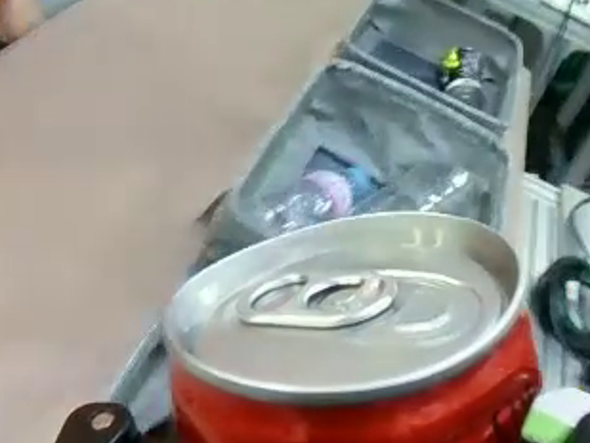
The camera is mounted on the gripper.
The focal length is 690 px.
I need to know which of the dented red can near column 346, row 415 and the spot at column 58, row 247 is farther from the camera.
The spot at column 58, row 247.
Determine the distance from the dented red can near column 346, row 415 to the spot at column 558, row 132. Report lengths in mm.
~2393 millimeters.
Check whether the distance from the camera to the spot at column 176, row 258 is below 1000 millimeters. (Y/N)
Y.
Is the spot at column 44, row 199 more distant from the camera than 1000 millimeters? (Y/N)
N.
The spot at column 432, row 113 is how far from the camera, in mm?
~698 millimeters.
